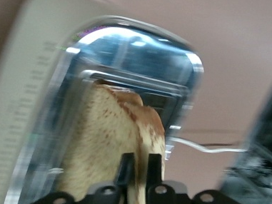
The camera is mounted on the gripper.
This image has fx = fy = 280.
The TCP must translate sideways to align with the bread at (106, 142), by 24 millimetres left.
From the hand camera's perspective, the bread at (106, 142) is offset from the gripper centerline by 9 millimetres up.
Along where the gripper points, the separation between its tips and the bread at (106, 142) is 19 millimetres.
